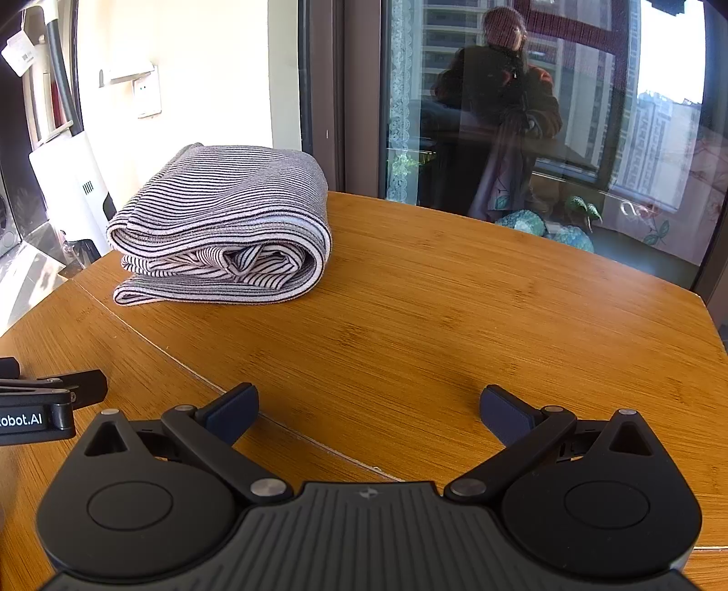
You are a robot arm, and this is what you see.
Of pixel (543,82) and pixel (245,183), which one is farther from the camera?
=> Pixel (543,82).
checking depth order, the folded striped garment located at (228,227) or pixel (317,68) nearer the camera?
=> The folded striped garment located at (228,227).
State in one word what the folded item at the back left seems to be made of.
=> Fabric
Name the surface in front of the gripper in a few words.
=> A brown wooden tabletop
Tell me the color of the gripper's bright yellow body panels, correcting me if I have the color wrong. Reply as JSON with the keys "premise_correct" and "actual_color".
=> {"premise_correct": false, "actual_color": "black or dark grey"}
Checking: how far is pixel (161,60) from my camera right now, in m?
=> Roughly 0.433 m.
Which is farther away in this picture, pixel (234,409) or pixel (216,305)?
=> Pixel (216,305).
